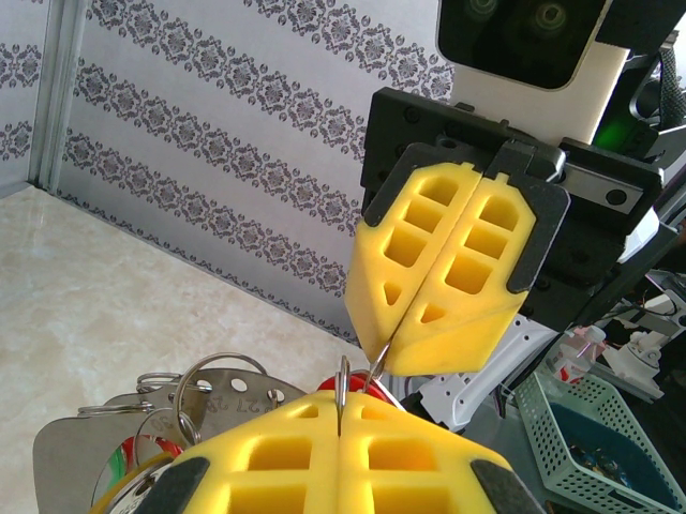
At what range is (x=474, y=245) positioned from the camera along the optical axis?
4.86 inches

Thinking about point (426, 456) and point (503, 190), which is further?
point (503, 190)

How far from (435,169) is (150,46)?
0.74 m

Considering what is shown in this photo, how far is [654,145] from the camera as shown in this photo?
0.22m

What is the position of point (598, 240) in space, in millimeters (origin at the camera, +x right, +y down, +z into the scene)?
(94, -7, 149)

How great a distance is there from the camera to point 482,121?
0.14 metres

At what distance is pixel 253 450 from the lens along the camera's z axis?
71 mm

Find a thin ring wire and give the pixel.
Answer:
(377, 369)

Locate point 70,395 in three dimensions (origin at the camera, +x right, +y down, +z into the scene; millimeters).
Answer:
(-314, 160, 493)

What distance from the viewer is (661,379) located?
4.383ft

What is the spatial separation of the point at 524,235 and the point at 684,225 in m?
0.76

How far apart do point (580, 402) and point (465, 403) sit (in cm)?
66.6

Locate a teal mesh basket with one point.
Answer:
(600, 439)

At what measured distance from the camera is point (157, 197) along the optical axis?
0.83m

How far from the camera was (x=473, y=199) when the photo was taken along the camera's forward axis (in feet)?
0.42

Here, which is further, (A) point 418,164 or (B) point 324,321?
(B) point 324,321

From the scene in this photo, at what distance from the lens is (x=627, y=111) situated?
0.21 metres

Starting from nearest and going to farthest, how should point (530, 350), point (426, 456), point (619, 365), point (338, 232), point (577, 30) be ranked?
point (426, 456) < point (577, 30) < point (530, 350) < point (338, 232) < point (619, 365)

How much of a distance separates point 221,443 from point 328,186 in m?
0.72
